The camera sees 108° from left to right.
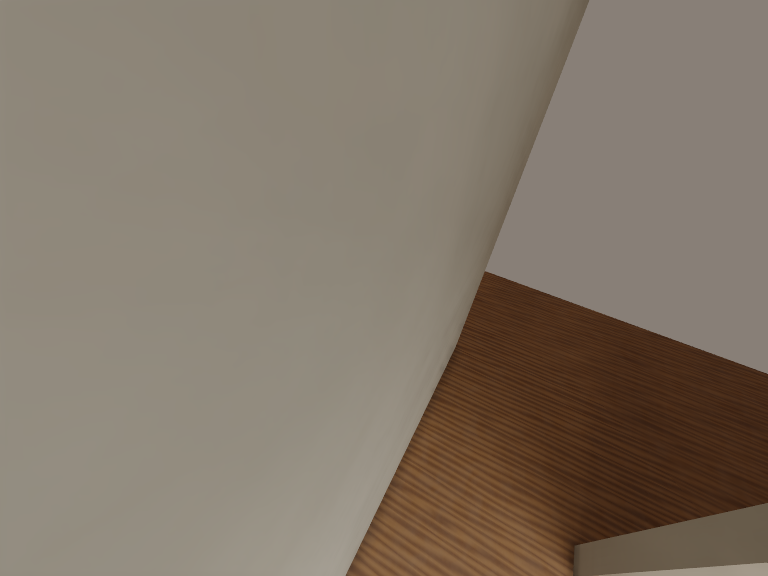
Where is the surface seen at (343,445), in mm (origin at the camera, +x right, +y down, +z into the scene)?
(-32, 125, 224)

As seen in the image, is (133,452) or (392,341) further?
(392,341)

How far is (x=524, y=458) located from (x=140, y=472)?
1.300 m

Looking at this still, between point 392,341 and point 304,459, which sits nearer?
point 304,459

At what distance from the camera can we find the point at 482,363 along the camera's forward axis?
4.455ft

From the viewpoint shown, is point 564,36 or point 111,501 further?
point 564,36

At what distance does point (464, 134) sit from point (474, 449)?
1177 millimetres

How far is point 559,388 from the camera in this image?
4.210 ft

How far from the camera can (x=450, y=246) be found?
29.5cm

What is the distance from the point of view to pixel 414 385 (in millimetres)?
495

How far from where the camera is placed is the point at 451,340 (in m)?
0.929

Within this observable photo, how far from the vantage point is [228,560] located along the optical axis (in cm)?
12.5

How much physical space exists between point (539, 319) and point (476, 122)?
1637 mm

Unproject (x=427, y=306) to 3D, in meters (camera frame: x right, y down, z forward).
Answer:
(0.048, 0.020, 0.312)

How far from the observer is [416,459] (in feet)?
3.406

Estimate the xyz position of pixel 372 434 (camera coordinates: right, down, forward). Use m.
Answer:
(-0.013, 0.165, 0.318)

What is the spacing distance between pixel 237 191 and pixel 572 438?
146.0 centimetres

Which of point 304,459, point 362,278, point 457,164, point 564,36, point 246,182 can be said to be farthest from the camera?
point 564,36

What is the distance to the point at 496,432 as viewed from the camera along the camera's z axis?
44.29 inches

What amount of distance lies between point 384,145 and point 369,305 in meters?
0.081

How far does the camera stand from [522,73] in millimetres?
278

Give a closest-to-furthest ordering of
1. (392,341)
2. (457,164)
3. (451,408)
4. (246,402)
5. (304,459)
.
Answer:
(246,402)
(304,459)
(457,164)
(392,341)
(451,408)

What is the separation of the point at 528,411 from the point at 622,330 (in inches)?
33.61
